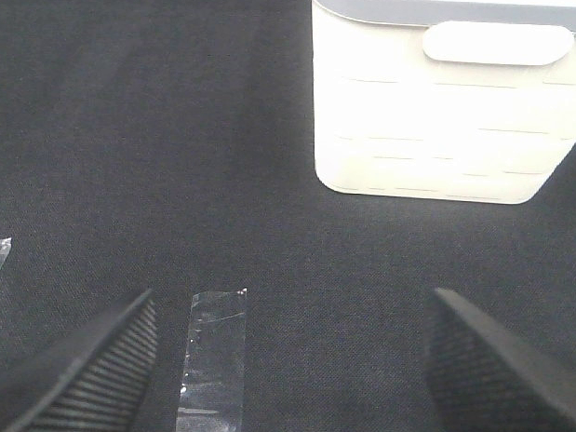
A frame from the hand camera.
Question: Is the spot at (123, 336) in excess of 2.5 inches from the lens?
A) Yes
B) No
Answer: A

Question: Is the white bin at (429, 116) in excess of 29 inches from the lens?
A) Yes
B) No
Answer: B

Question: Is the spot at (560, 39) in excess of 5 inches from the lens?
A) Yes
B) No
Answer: A

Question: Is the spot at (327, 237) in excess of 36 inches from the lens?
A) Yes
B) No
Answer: B

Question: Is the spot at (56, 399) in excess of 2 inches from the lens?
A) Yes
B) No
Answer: A

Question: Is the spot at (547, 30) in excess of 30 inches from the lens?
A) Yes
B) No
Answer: B

